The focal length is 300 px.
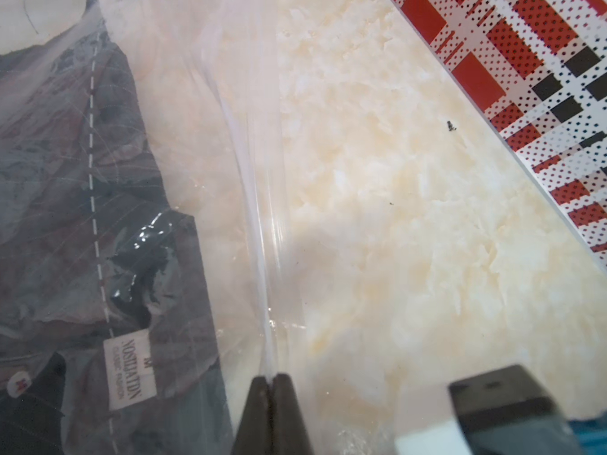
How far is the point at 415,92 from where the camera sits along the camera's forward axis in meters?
0.326

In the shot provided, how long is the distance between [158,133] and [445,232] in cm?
24.7

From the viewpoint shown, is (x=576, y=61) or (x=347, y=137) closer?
(x=347, y=137)

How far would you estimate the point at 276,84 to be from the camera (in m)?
0.265

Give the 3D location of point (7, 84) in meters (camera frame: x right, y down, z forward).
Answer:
(-0.186, -0.084, 0.166)

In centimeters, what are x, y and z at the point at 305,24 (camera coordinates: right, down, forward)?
(0.0, -19.3, 30.3)

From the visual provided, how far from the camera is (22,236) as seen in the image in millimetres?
129

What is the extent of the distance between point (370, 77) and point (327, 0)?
0.329 ft

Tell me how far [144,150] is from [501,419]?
20.1 centimetres

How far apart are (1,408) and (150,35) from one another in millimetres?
252

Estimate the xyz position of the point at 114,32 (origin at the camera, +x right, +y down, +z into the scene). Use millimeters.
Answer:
(-153, -147, 222)

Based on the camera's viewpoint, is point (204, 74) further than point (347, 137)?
No

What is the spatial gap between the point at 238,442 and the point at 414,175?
264 millimetres

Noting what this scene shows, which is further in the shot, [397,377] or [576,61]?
[576,61]

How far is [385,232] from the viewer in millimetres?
256

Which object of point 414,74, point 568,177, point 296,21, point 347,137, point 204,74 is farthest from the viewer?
point 568,177

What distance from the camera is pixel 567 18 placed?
0.332 metres

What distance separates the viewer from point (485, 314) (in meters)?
0.265

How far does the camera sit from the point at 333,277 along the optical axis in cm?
22.6

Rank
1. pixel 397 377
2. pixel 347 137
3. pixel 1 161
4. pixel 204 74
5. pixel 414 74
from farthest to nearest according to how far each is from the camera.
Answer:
pixel 414 74, pixel 347 137, pixel 204 74, pixel 397 377, pixel 1 161

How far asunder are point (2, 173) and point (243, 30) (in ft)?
0.729

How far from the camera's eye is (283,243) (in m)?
0.219

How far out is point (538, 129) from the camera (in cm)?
39.2
